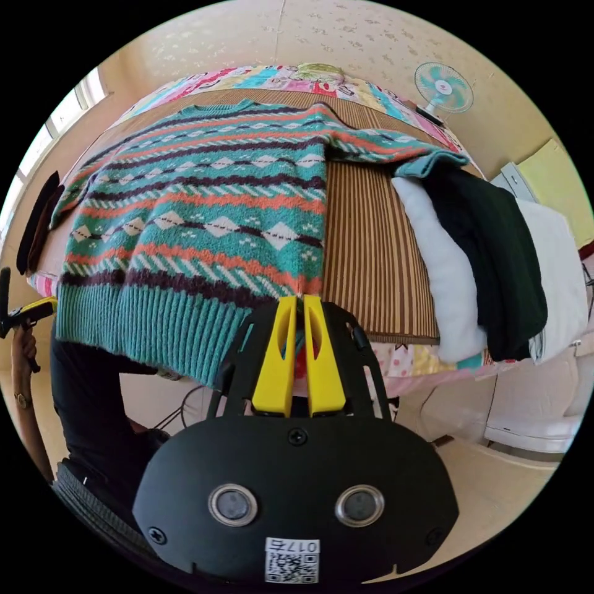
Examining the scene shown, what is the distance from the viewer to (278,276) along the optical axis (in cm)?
16.8

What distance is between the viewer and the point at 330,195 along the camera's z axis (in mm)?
224

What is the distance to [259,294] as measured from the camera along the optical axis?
16.1cm

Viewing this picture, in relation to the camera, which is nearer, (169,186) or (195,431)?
(195,431)

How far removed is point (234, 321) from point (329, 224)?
0.549 feet

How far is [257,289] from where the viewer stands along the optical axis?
0.532 feet

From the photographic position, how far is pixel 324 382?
0.221 feet

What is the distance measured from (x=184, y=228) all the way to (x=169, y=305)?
94 millimetres

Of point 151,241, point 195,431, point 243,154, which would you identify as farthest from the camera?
point 243,154

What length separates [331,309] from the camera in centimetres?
10.6

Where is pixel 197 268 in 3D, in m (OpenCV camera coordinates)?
(-0.103, -0.036, 0.160)

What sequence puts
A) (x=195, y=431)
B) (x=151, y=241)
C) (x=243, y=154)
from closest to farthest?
(x=195, y=431)
(x=151, y=241)
(x=243, y=154)

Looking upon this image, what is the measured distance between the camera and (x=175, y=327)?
149 millimetres

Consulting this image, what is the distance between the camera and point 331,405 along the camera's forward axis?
60 millimetres

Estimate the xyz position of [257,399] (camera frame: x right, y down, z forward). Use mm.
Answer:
(-16, 37, 61)

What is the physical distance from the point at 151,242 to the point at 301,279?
18.2cm

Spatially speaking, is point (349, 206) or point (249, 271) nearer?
point (249, 271)

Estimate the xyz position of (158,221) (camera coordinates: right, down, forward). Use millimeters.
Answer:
(-175, -104, 163)

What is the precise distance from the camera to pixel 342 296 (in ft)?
0.637

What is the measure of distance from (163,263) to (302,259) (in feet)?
0.506

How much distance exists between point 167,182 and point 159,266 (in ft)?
0.526

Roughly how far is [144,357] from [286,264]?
186 mm

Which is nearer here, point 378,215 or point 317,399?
point 317,399
